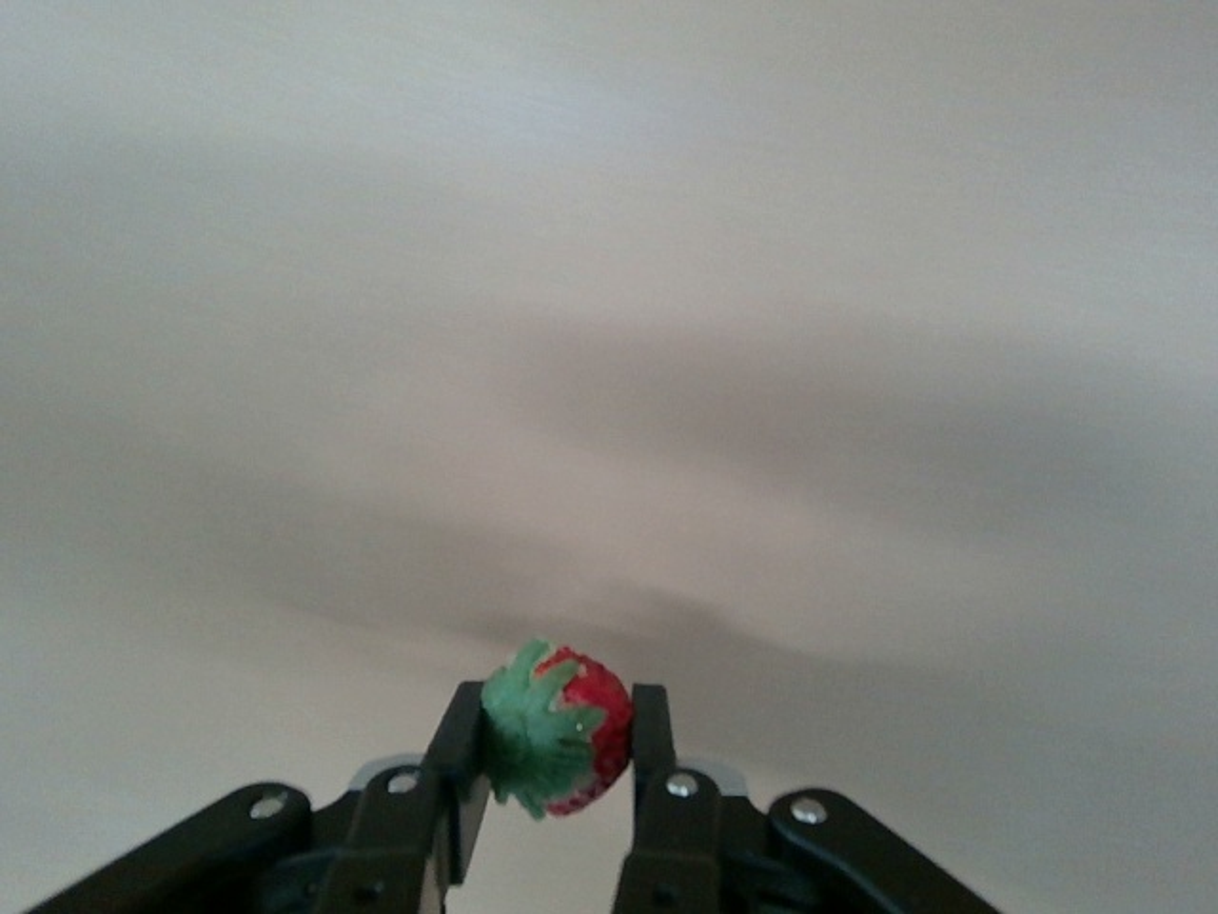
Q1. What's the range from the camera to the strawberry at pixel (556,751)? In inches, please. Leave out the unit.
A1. 5.2

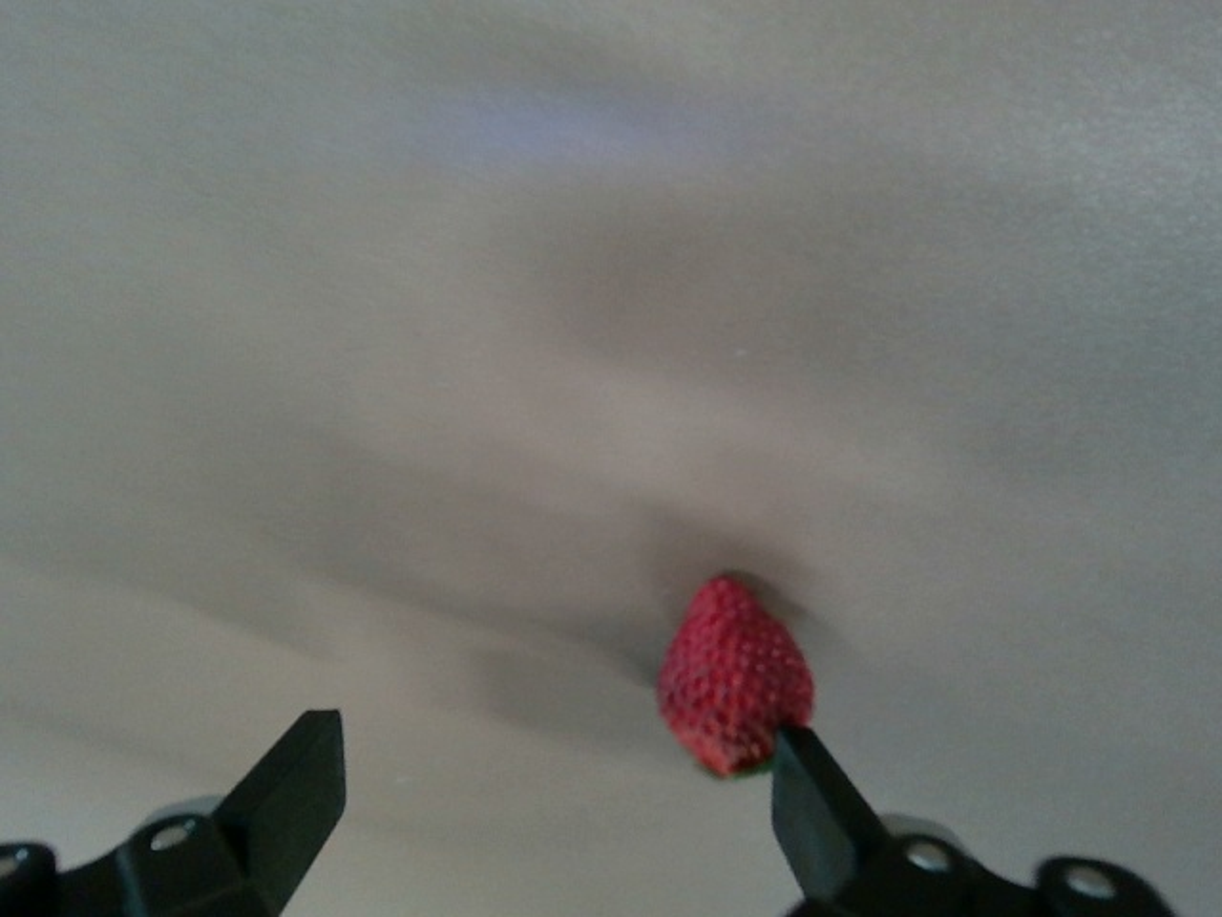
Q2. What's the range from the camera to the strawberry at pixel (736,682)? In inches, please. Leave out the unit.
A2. 5.6

